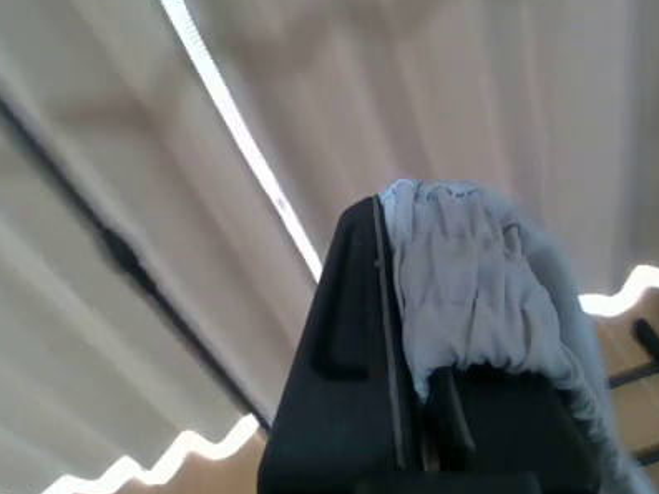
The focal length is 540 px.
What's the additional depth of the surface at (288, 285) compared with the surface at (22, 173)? Estimated 0.215 m.
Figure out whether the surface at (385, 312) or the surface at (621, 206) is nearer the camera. That's the surface at (385, 312).
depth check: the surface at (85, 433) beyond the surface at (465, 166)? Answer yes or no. yes
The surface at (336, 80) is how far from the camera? Its depth is about 0.781 m.
